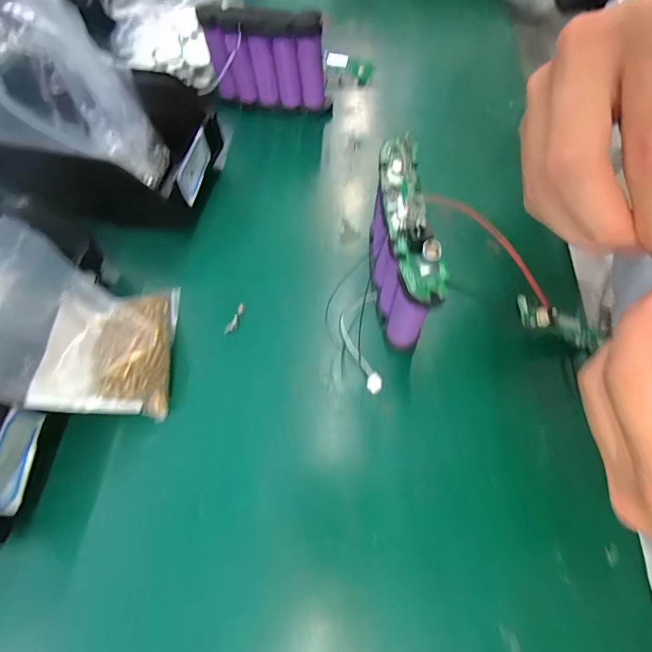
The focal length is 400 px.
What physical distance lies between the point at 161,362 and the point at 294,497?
1.069ft

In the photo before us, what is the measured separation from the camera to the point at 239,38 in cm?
34.0

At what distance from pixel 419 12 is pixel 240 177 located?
1.082 feet

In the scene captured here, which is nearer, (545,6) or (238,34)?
(238,34)

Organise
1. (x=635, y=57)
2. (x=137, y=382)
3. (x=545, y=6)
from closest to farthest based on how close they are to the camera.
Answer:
1. (x=635, y=57)
2. (x=137, y=382)
3. (x=545, y=6)

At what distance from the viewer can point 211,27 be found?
343 mm

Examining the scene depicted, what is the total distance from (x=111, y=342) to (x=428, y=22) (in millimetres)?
534

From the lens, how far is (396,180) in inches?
9.35

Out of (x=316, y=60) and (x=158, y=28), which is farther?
(x=158, y=28)

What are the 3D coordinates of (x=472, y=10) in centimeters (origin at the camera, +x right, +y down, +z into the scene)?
(18.1, -39.0, 50.0)

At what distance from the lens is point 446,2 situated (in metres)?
0.51

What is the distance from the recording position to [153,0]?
0.46m

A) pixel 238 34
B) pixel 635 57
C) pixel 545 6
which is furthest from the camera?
pixel 545 6

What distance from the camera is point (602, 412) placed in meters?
0.17

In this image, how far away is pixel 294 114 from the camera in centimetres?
39.8

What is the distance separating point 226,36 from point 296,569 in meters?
0.54

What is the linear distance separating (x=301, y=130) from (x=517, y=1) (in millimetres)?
332

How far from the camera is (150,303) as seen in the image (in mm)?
294

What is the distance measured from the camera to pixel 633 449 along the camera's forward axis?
0.485 ft

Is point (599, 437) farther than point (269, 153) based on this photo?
No

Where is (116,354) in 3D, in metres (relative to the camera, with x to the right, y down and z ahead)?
(-0.136, 0.018, 0.263)

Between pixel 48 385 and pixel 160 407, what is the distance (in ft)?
0.21

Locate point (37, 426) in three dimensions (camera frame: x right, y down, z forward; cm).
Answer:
(-17.1, 5.9, 23.8)
